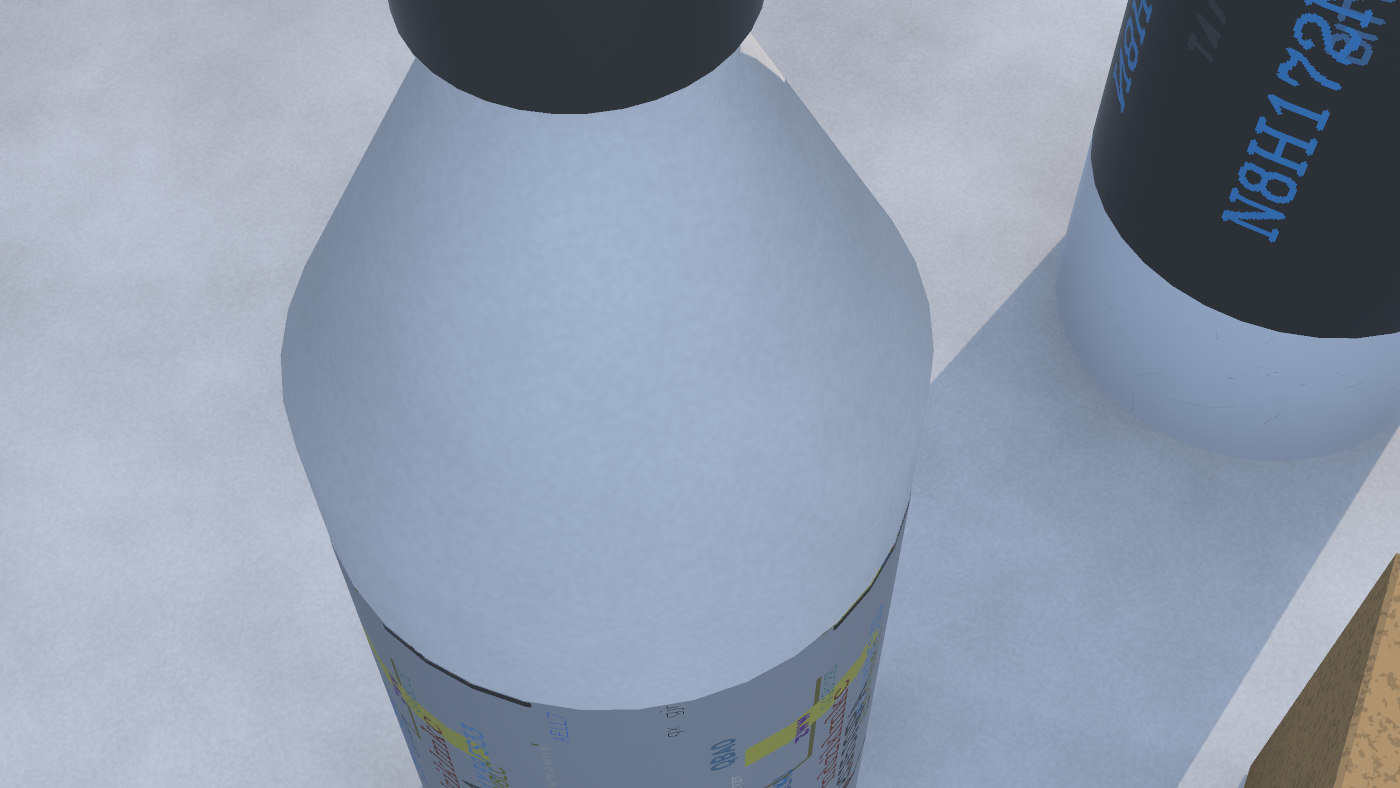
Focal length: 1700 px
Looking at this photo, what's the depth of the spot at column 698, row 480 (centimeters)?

15.0

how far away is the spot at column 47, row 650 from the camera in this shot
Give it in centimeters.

30.6

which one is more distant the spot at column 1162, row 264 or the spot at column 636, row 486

spot at column 1162, row 264

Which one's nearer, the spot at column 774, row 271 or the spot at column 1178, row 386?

spot at column 774, row 271

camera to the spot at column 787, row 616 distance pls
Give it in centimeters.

16.6

